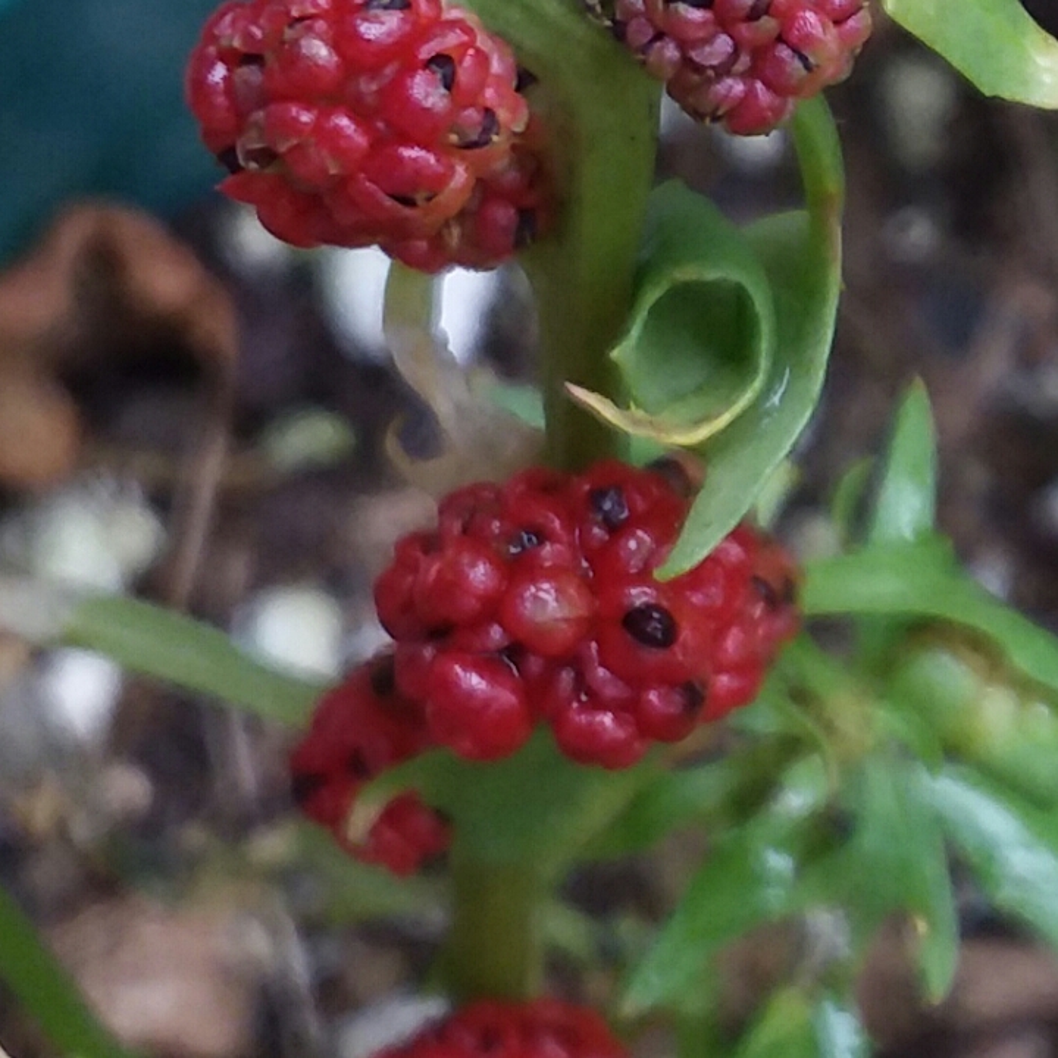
(1) What's the camera's distance to the green leaf at pixel (795, 354)? In centimeters, please. Tell me briefly.
Solution: Depth: 7.8 centimetres.
(2) The strawberry-like fruit at pixel (578, 616) — depth? In centimeters, please. Answer in a sentence.
Solution: The depth is 8.2 centimetres.
(3) Can you tell how far point (140, 642) is from the camera? In centimeters, please. Tell me briefly.
Solution: Roughly 9.4 centimetres from the viewpoint.
(4) What's the depth to point (597, 481)? In centimeters, please. Answer in a sentence.
Solution: It's roughly 8.4 centimetres from the lens.
(5) Guess how far point (742, 454) is from the lens. In centimeters, please. Tell me briefly.
Solution: Maybe 7.6 centimetres.
